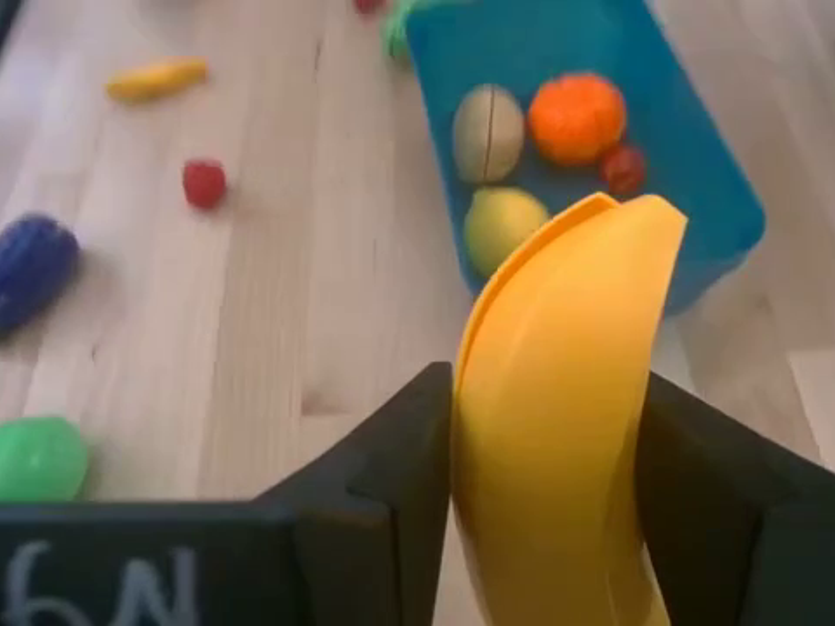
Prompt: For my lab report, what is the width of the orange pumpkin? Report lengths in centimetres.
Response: 5.1 centimeters

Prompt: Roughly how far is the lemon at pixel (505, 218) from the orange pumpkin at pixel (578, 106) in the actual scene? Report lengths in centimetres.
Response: 8.3 centimeters

